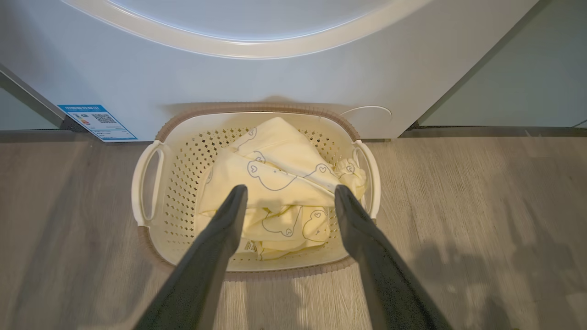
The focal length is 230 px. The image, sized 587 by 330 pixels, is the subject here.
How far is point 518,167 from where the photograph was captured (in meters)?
0.535

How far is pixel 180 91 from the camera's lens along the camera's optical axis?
1.015 ft

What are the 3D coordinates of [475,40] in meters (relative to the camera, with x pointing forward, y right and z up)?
(0.252, 0.212, 0.140)

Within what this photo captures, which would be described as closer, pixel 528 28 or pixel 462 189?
pixel 528 28

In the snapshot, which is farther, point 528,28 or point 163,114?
point 163,114

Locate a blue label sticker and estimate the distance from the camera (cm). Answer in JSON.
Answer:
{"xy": [97, 121], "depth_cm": 36.5}

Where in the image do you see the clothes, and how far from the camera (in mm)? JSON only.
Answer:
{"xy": [275, 170], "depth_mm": 305}

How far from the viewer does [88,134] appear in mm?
473

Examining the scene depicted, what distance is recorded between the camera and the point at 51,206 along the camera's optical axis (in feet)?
1.339

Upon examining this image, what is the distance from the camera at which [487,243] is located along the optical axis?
444 mm

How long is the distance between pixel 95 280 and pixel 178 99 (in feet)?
1.116

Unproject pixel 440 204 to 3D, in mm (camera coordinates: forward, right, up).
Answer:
(465, 307, -93)

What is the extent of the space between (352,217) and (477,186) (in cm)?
57.3

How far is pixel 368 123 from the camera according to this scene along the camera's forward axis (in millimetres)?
419

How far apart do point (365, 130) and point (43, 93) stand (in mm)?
514

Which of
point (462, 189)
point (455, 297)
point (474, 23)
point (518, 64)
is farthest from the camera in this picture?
point (462, 189)

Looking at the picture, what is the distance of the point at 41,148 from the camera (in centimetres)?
45.5

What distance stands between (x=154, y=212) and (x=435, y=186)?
0.521 m

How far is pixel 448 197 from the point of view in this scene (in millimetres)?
475
